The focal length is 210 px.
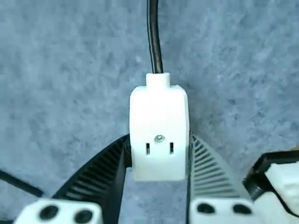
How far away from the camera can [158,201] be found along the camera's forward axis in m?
0.16

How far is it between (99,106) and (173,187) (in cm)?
8.0

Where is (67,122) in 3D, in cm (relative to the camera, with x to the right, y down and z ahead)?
(-5.3, 0.7, 13.6)

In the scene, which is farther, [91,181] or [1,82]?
[1,82]

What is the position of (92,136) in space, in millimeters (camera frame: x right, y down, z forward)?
(-38, 16, 139)

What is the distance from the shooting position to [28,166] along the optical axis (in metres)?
0.15

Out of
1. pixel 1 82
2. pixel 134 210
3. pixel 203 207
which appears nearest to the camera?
pixel 203 207

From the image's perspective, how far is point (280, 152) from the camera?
135 mm

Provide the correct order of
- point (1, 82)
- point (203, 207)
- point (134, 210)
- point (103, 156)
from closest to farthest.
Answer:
point (203, 207)
point (103, 156)
point (1, 82)
point (134, 210)

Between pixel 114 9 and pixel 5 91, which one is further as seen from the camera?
pixel 5 91

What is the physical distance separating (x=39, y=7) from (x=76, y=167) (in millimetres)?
103

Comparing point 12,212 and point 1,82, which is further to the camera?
point 12,212

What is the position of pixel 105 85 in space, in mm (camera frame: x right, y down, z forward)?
(-26, -15, 123)

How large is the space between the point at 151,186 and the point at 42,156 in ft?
0.26

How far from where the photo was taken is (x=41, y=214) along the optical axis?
0.235 ft

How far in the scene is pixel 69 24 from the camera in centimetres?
11.0

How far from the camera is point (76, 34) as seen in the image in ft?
0.37

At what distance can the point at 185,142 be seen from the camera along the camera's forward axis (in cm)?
11.0

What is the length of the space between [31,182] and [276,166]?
174mm

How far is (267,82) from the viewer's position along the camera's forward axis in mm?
117

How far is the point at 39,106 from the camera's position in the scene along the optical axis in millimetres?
132

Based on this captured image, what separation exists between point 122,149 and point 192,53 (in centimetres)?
6.4

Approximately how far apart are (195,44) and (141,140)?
5.8 centimetres
